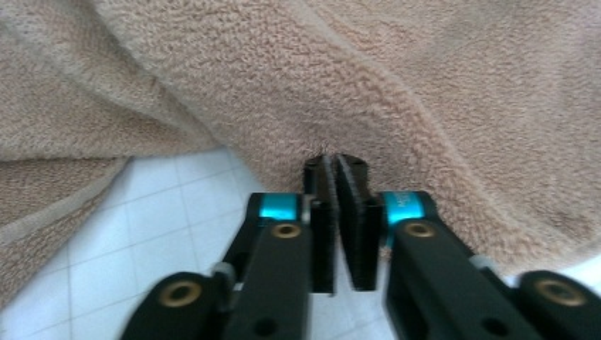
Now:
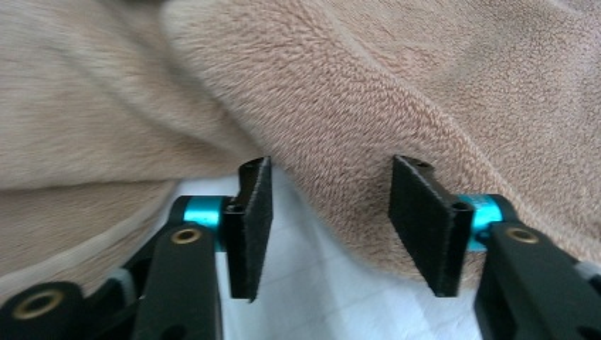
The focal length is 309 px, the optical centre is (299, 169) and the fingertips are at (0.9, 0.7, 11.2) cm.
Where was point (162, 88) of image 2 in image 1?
[95, 57]
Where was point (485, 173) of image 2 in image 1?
[438, 154]
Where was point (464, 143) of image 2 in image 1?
[419, 122]
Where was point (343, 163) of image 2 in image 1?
[287, 136]
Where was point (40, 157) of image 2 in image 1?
out of view
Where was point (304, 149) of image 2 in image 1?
[246, 125]
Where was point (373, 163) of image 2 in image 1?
[318, 138]
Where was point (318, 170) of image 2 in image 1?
[264, 144]
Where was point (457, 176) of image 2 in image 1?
[404, 156]
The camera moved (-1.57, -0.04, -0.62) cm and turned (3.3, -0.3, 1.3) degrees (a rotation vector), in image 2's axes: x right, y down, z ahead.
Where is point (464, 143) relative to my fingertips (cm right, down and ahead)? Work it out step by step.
Match in image 1: (419, 122)
Lens distortion: small
With the camera's turn undone = (419, 122) rotated by (-3.3, 0.3, -1.3) degrees = (419, 137)
Disparity in x = 419 - 464 = -45 px
Pixels from centre = 419 - 299 = 120 px
Depth = (focal length × move right - pixels from centre × move ahead) / disparity = (309 × (-1.57) - 120 × (-0.62)) / (-45) = (-485.13 - (-74.4)) / (-45) = -410.73 / (-45) = 9.1 cm
Right of the camera = (x - centre x) × depth / focal length = (464 - 299) × 9.1 / 309 = 4.9 cm
Down from the camera = (y - centre y) × depth / focal length = (143 - 169) × 9.1 / 309 = -0.8 cm
Offset = (right, down, depth) - fingertips = (4.9, -0.8, 9.1) - (0.9, 0.7, 11.2) = (4.0, -1.5, -2.1) cm
Between the fingers? no
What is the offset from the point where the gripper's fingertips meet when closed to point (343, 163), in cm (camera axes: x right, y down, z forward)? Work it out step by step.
Match in image 1: (287, 136)
Lens distortion: small
With the camera's turn undone = (287, 136) rotated by (-3.3, 0.3, -1.3) degrees = (288, 154)
Disparity in x = 288 - 343 = -55 px
Pixels from centre = 288 - 299 = -11 px
Depth = (focal length × move right - pixels from centre × move ahead) / disparity = (309 × (-1.57) - (-11) × (-0.62)) / (-55) = (-485.13 - 6.82) / (-55) = -491.95 / (-55) = 8.9 cm
Right of the camera = (x - centre x) × depth / focal length = (343 - 299) × 8.9 / 309 = 1.3 cm
Down from the camera = (y - centre y) × depth / focal length = (163 - 169) × 8.9 / 309 = -0.2 cm
Offset = (right, down, depth) - fingertips = (1.3, -0.2, 8.9) - (0.9, 0.7, 11.2) = (0.4, -0.9, -2.3) cm
Between the fingers? maybe
